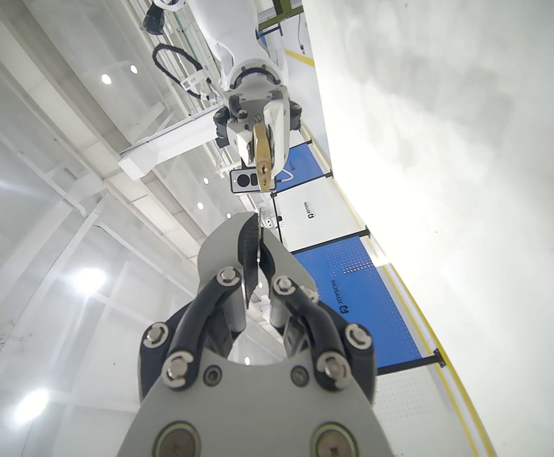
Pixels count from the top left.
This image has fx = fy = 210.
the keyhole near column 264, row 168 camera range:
0.5 feet
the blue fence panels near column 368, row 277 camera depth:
7.2 feet
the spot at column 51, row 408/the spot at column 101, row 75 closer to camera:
the spot at column 51, row 408
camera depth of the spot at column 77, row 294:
7.4 feet
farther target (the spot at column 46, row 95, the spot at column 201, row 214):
the spot at column 201, row 214
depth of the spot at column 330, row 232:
9.0 feet
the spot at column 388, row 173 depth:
1.2 feet
